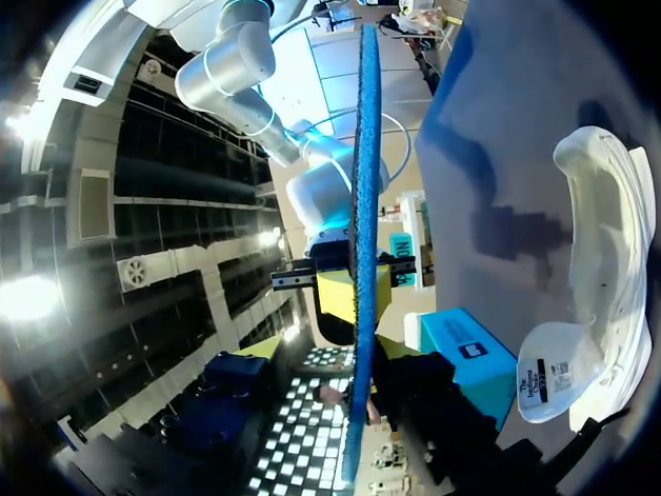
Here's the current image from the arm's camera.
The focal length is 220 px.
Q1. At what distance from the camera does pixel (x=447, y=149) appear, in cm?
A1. approx. 52.2 cm

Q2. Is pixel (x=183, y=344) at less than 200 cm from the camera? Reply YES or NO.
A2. NO

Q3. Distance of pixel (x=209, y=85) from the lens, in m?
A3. approx. 0.266 m

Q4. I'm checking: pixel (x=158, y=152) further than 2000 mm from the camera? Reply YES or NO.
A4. YES

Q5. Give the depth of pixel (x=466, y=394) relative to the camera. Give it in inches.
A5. approx. 10.2 in

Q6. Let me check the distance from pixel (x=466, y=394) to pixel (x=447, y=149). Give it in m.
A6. approx. 0.595 m

